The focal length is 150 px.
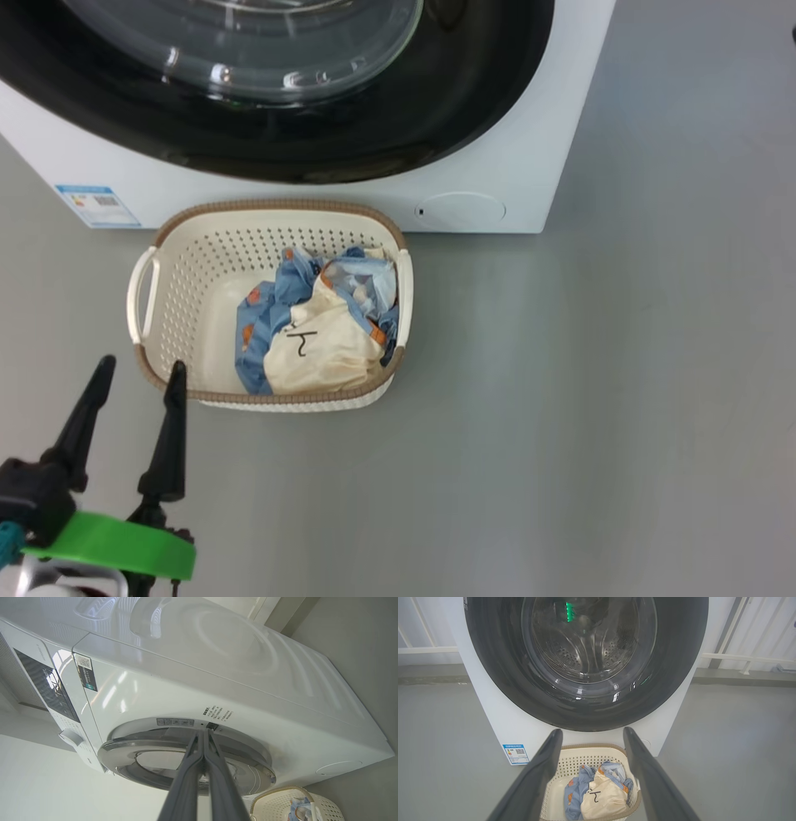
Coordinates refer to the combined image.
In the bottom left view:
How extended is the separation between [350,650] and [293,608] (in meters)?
0.402

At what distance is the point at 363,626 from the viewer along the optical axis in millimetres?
480

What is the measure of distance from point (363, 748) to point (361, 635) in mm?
415

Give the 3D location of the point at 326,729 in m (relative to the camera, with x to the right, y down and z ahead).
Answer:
(0.249, 0.041, 0.294)

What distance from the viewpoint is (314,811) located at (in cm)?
38.3

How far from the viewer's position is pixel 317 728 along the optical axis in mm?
286

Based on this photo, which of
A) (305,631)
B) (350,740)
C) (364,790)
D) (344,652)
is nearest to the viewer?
(350,740)

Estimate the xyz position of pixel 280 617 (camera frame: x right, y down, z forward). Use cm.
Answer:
(45.4, -50.5, 83.4)

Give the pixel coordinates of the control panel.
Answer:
(53,687)

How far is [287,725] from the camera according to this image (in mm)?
272

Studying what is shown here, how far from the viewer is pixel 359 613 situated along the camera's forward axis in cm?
50.0

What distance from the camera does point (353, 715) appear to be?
37.5 cm

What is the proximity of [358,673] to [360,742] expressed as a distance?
28.9 centimetres

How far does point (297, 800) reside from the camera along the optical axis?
0.463m

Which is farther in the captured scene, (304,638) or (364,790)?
(304,638)

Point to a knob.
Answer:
[71,737]

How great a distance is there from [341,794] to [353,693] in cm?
30.4

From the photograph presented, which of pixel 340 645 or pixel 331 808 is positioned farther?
pixel 340 645

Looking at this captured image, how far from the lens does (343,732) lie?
0.310 m
